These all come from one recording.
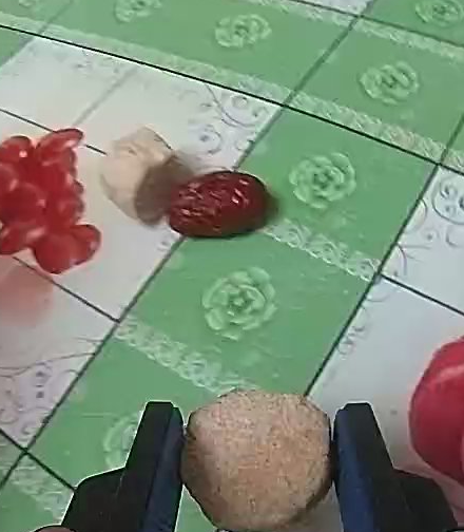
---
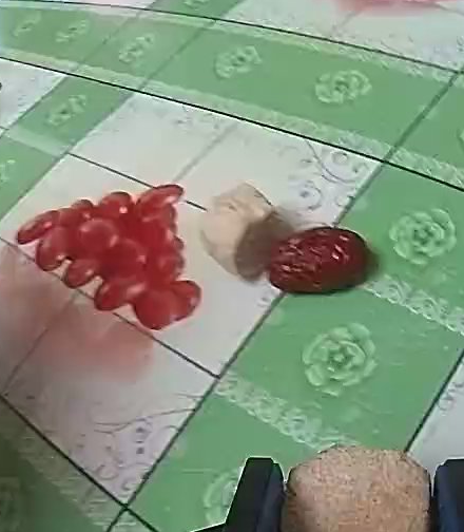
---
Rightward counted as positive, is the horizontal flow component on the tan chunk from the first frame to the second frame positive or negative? Positive.
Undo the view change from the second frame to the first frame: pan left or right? Left.
